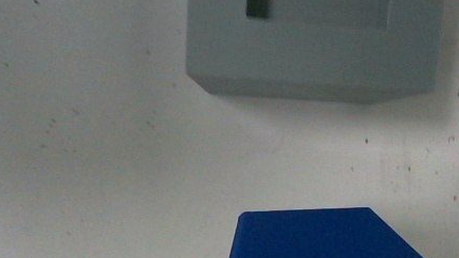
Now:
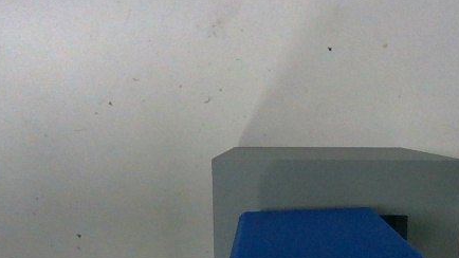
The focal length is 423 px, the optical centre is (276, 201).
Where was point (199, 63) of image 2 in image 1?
out of view
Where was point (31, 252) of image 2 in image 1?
out of view
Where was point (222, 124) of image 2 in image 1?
out of view
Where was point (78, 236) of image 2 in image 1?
[36, 2]
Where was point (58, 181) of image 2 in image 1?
out of view
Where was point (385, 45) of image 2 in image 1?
out of view
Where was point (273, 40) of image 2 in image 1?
out of view
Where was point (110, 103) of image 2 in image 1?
out of view
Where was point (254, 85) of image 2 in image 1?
out of view
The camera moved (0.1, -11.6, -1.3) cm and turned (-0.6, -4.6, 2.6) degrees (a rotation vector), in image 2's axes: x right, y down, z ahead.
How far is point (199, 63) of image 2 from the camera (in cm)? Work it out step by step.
Same point in image 1: out of view, so can't triangulate
Depth by eye ≈ 21.3 cm
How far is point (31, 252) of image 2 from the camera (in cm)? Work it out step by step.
Same point in image 1: out of view, so can't triangulate
Depth by eye ≈ 23.1 cm
